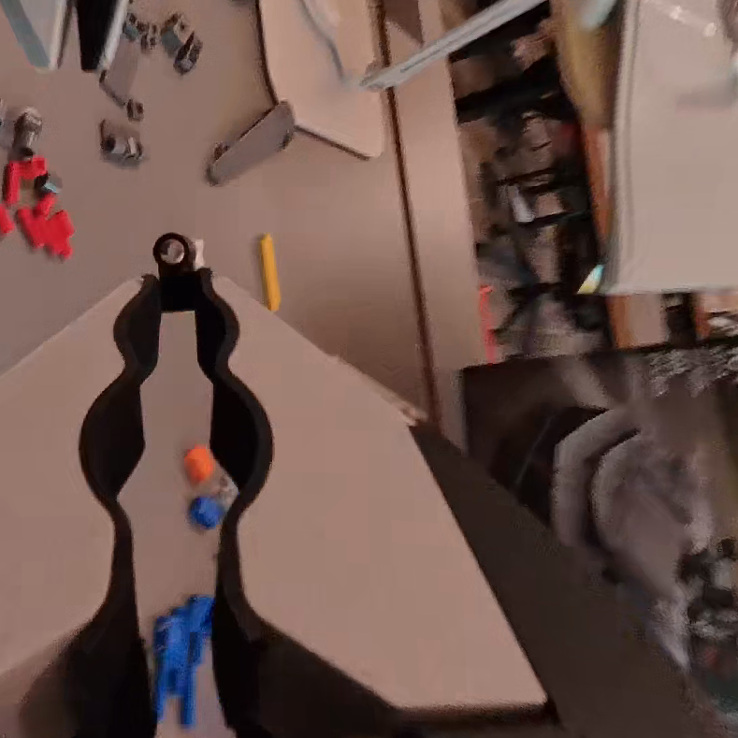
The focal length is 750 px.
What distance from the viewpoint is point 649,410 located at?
635 millimetres

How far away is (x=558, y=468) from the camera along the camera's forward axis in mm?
652

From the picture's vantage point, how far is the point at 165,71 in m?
0.348

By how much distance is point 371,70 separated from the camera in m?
0.528

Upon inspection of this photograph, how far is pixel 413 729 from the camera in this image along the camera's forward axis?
66 mm

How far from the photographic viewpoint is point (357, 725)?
68mm

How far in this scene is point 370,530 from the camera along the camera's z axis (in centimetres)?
8.3
